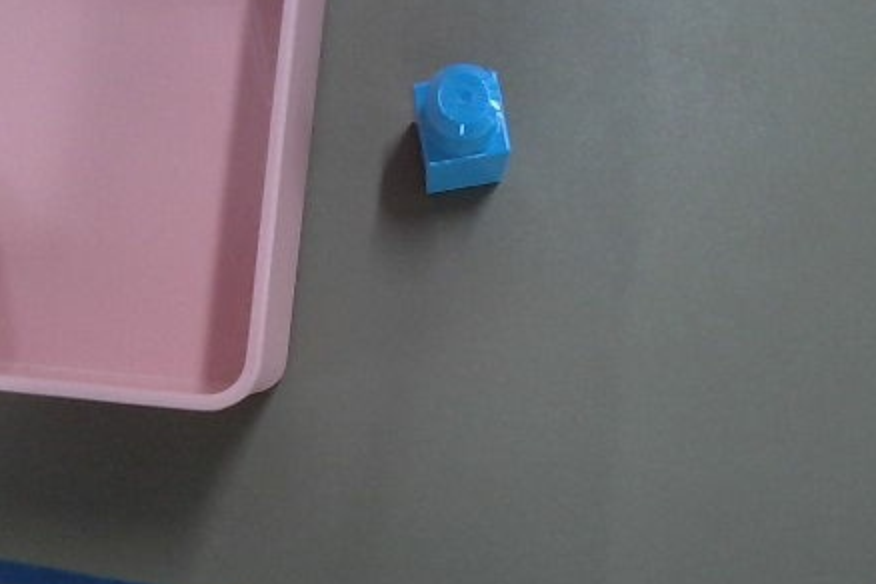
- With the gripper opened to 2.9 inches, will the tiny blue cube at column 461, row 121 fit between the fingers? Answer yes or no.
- Yes
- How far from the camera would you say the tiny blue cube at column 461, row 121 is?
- About 31.4 centimetres
